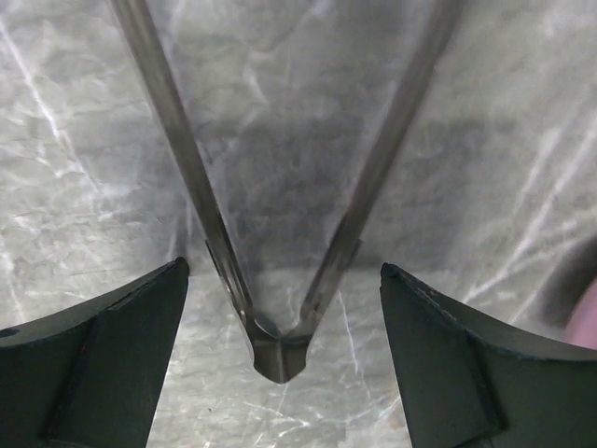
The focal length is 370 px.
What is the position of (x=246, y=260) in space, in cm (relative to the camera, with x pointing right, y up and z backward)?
(-2.1, -1.4, -15.1)

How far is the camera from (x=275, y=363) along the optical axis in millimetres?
183

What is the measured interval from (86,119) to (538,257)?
18.0 centimetres

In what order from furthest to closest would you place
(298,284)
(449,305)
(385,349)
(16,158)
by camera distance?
(385,349) > (298,284) > (16,158) > (449,305)

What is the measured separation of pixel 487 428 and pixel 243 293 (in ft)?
0.364

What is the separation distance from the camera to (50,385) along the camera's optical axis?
0.068 metres

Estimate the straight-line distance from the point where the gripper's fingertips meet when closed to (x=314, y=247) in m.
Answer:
0.016

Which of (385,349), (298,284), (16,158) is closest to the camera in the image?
(16,158)

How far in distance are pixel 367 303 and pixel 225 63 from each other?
115 millimetres

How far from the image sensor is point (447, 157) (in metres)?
0.127

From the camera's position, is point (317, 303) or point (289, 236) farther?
point (317, 303)

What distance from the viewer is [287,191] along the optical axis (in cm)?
13.4

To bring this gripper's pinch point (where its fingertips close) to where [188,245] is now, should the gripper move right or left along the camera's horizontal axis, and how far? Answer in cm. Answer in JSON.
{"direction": "left", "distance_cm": 3.8}

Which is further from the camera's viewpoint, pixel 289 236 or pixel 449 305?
pixel 289 236

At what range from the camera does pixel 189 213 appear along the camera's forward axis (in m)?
0.138

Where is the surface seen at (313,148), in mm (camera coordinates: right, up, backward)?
(6, 26, -125)

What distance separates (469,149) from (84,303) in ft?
0.423

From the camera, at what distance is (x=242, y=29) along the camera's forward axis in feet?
0.342

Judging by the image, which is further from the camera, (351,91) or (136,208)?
(136,208)

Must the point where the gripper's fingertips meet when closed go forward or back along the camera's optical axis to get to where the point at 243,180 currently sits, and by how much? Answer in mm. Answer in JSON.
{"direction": "back", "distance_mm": 19}

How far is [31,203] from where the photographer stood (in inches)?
5.31

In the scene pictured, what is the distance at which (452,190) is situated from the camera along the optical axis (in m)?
0.134

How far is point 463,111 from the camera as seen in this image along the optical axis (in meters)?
0.118

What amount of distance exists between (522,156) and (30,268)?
0.198 meters

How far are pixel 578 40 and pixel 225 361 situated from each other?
191 mm

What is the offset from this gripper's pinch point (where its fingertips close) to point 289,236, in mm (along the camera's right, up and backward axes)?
(3, 14, 5)

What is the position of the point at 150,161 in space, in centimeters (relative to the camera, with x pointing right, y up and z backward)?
(-5.1, 2.2, -12.6)
